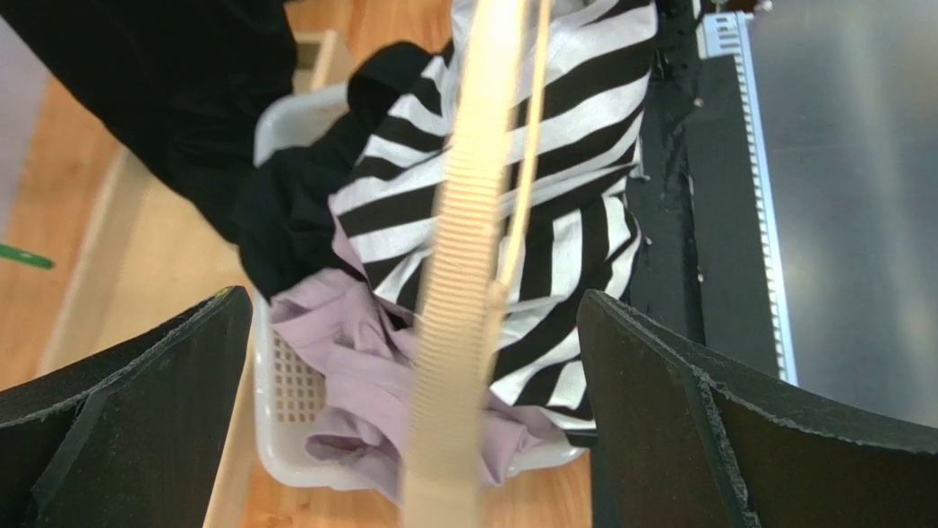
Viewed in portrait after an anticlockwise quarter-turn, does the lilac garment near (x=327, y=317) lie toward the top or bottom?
bottom
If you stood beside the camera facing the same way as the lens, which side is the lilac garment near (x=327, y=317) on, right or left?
left
